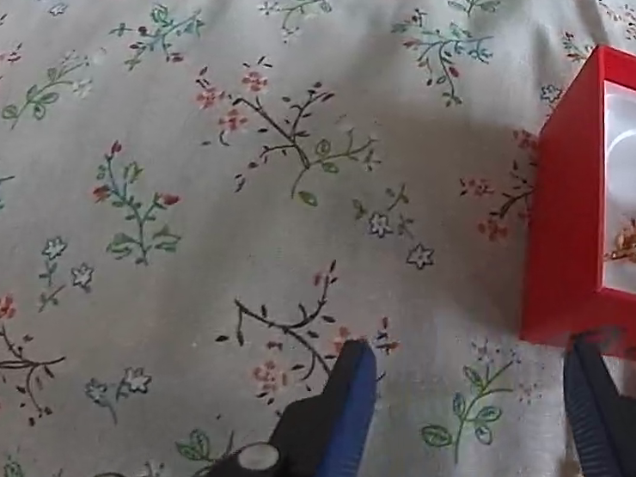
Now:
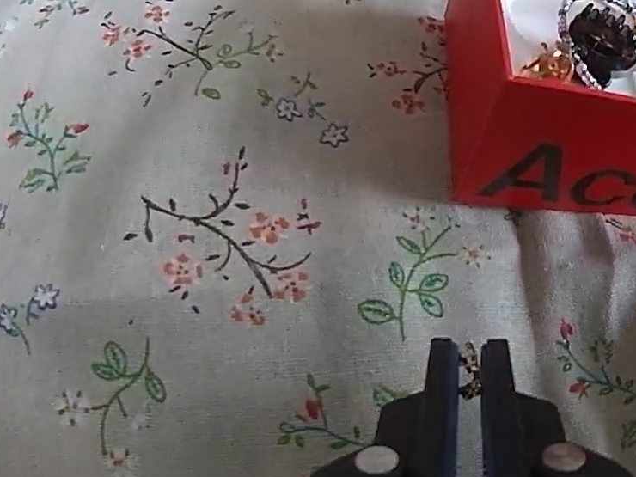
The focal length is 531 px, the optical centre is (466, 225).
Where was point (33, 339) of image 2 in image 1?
[121, 413]
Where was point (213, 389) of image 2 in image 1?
out of view
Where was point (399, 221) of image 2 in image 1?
[468, 351]
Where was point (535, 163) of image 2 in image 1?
[599, 333]
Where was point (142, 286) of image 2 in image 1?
[231, 387]
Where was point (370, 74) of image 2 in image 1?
[461, 191]
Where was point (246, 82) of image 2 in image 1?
[342, 190]
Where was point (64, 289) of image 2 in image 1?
[156, 376]
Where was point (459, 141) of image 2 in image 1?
[535, 289]
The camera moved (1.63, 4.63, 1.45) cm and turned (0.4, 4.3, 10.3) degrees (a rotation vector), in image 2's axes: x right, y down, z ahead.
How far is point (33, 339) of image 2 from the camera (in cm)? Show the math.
In image 1: (121, 413)
Lens distortion: too large to triangulate
Depth ≈ 10.9 cm
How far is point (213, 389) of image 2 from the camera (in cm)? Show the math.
In image 1: out of view, so can't triangulate
Depth ≈ 12.3 cm
